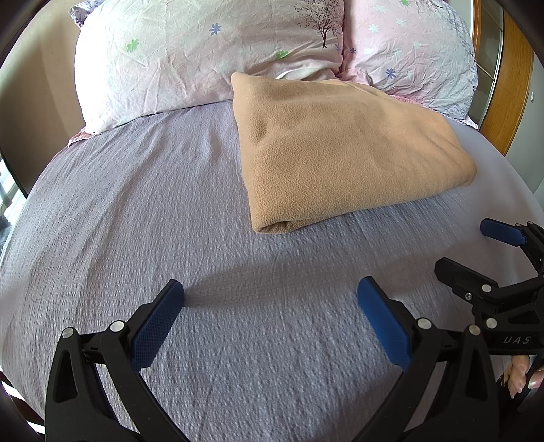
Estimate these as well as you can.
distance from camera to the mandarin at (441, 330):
mandarin not found
